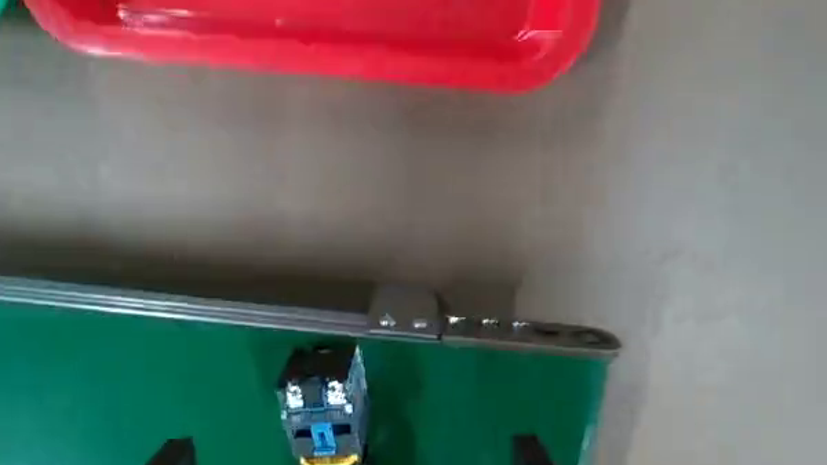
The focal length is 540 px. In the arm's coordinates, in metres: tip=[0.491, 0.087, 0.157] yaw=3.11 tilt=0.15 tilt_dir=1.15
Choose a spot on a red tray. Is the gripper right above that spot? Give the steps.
Red tray: pixel (466, 3)
Where the gripper would land: (380, 321)
Gap right in the image: about 0.041 m
Gap up in the image: about 0.145 m
Image right, in the arm's axes = (cos(yaw), sin(yaw)) = (cos(3.11), sin(3.11)) = (-1.000, 0.032)
Image up, in the arm's axes = (-sin(yaw), cos(yaw)) = (-0.032, -1.000)
Move = gap right * image right + gap up * image up = 0.041 * (-1.000, 0.032) + 0.145 * (-0.032, -1.000) = (-0.046, -0.144) m
Target = tip + move = (0.491, 0.087) + (-0.046, -0.144) = (0.445, -0.057) m
Length of the move = sqrt((-0.046)^2 + (-0.144)^2) = 0.151 m
Lined up (within 0.02 m)? 0.151 >= 0.02, so no
